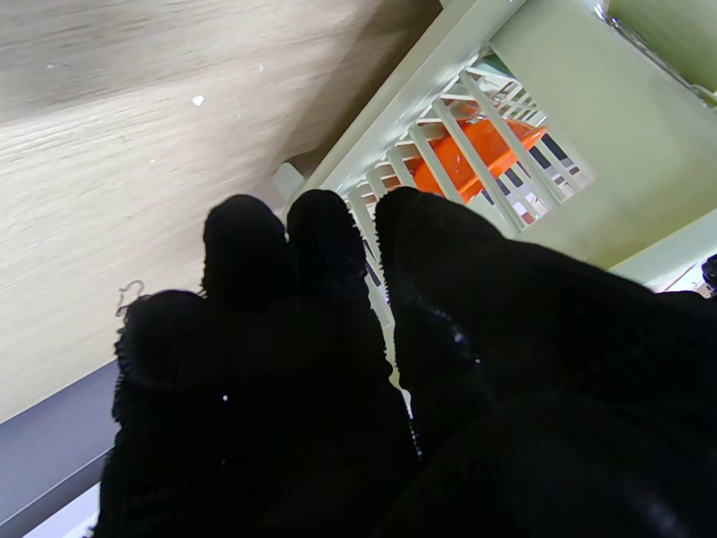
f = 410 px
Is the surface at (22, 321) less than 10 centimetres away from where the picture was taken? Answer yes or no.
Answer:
No
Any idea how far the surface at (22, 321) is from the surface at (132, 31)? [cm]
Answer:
About 23.6 centimetres.
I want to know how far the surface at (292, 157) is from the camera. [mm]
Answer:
326 millimetres from the camera.
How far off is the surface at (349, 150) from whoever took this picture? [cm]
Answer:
Roughly 25.2 centimetres.
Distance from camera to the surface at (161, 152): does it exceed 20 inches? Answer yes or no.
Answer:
No
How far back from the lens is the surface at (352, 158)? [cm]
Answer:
25.3 centimetres from the camera.
